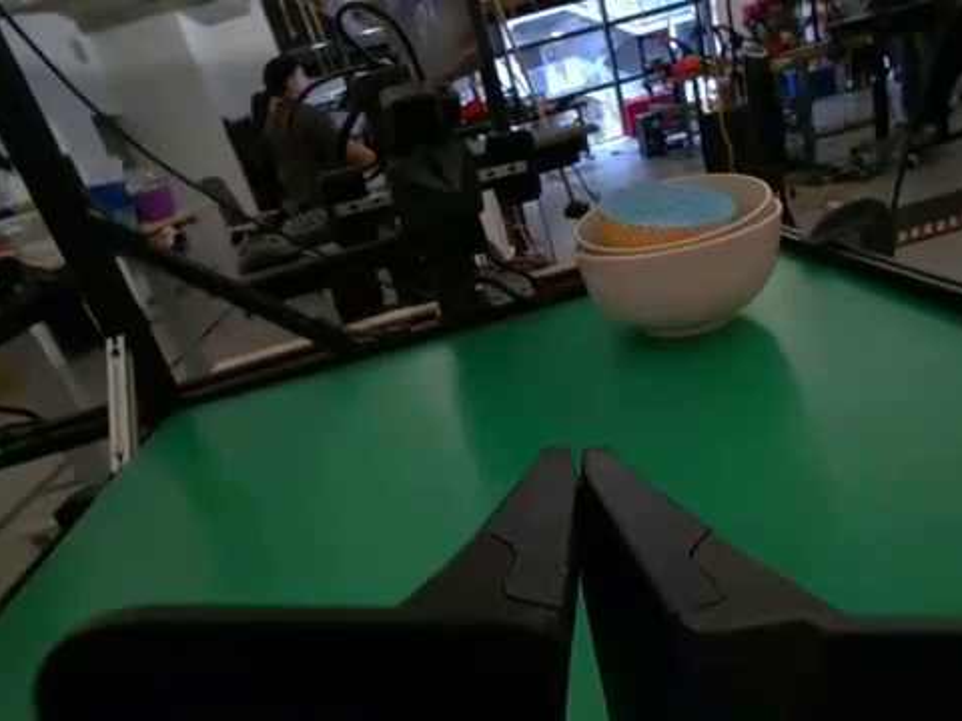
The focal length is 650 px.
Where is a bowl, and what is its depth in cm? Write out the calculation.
Pixel: (674, 291)
Edge pixels: (595, 302), (774, 257)
Size in the image = sqrt((774 - 595)^2 + (302 - 257)^2) = 185 px
Real size: about 14.8 cm
Depth = focal length * real size / size in the image = 650 * 14.8 / 185 = 52.0 cm
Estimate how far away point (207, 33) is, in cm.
363.8
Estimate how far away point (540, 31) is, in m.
4.09
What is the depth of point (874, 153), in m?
3.76
